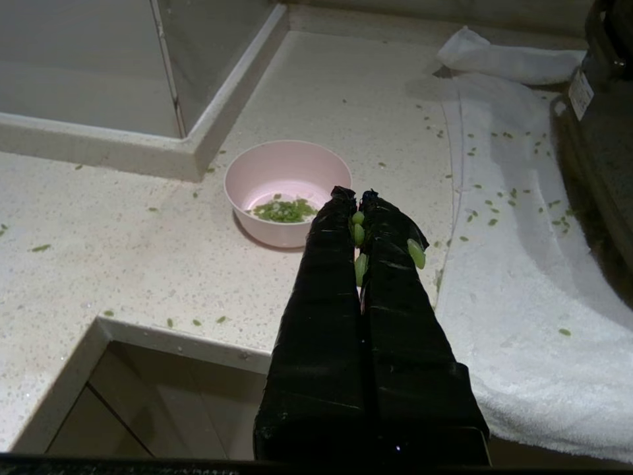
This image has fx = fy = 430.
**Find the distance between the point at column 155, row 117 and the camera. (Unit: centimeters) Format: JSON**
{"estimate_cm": 41.8}

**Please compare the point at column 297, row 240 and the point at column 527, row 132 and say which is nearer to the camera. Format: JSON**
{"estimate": "point at column 297, row 240"}

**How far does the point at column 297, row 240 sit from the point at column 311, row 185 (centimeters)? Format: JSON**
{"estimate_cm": 8.5}

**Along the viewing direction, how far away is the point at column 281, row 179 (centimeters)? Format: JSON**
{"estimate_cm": 44.5}

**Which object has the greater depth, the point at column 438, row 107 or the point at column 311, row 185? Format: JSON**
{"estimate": "point at column 438, row 107"}

